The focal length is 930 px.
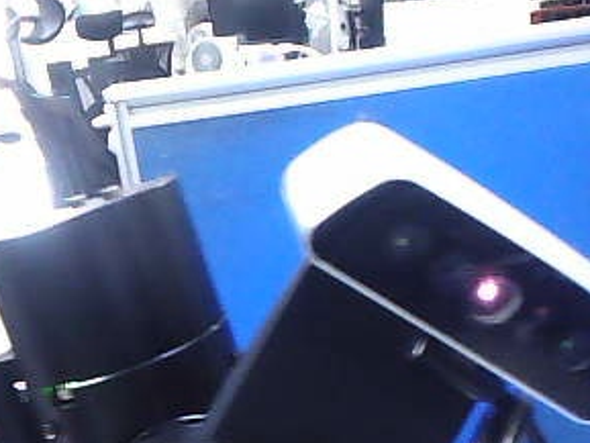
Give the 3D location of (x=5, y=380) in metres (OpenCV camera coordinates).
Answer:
(-0.085, 0.046, 0.266)

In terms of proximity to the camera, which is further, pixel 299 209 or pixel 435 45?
pixel 435 45

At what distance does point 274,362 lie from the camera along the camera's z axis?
0.601ft

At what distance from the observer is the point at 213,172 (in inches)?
19.68

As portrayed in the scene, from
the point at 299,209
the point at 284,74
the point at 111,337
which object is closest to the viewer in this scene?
the point at 299,209

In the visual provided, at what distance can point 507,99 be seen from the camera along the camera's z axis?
51.0 cm

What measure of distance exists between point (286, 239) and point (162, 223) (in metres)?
0.264

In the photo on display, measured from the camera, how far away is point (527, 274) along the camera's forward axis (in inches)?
6.69

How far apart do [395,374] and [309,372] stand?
17 mm

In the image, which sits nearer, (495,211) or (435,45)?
(495,211)

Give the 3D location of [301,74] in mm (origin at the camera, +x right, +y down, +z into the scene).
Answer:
(3, -76, 497)

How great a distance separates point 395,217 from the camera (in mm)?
164

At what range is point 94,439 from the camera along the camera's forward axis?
242 mm

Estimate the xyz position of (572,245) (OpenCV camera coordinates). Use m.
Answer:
(0.156, 0.014, 0.534)

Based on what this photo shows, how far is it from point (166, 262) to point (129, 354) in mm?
27

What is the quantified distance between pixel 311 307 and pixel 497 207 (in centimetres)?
4.0

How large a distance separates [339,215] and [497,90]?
1.201 feet

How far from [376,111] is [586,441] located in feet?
0.790

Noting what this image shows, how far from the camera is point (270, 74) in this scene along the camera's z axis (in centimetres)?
49.6

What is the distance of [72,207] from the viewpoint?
25.0 cm

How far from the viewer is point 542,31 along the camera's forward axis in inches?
20.08

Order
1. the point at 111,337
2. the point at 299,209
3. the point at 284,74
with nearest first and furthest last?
the point at 299,209 → the point at 111,337 → the point at 284,74
